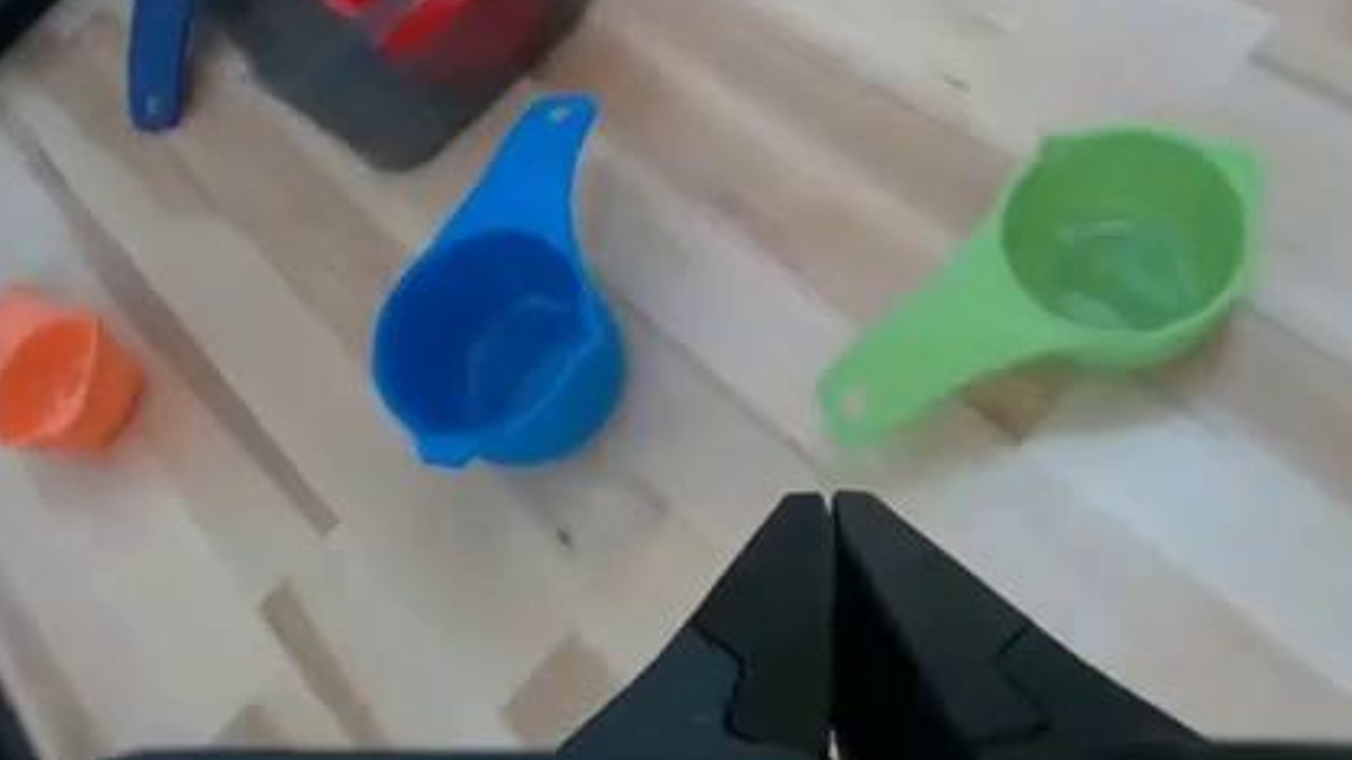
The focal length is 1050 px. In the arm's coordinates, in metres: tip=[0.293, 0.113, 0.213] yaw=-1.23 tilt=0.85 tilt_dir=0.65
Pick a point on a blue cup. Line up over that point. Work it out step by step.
Blue cup: at (499, 350)
Going straight down, the gripper lands at: (1019, 730)
Error right in the picture ~ -0.173 m
Error up in the picture ~ 0.139 m
Picture right, in the arm's axes = (cos(yaw), sin(yaw)) = (cos(-1.23), sin(-1.23)) = (0.334, -0.942)
Picture up, in the arm's axes = (-sin(yaw), cos(yaw)) = (0.942, 0.334)
Move = error right * picture right + error up * picture up = -0.173 * (0.334, -0.942) + 0.139 * (0.942, 0.334) = (0.073, 0.209) m
New position = tip + move = (0.293, 0.113) + (0.073, 0.209) = (0.366, 0.322) m
Distance to move = sqrt(0.073**2 + 0.209**2) = 0.221 m
Lined up before moving (within 0.02 m)? 0.221 >= 0.02, so no
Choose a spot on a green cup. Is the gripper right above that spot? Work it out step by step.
Green cup: at (1104, 263)
Going straight down, the gripper lands at: (1019, 730)
Error right in the picture ~ 0.043 m
Error up in the picture ~ 0.140 m
Picture right, in the arm's axes = (cos(yaw), sin(yaw)) = (cos(-1.23), sin(-1.23)) = (0.334, -0.942)
Picture up, in the arm's axes = (-sin(yaw), cos(yaw)) = (0.942, 0.334)
Move = error right * picture right + error up * picture up = 0.043 * (0.334, -0.942) + 0.140 * (0.942, 0.334) = (0.146, 0.006) m
New position = tip + move = (0.293, 0.113) + (0.146, 0.006) = (0.439, 0.119) m
Distance to move = sqrt(0.146**2 + 0.006**2) = 0.146 m
Lined up (within 0.02 m)? 0.146 >= 0.02, so no
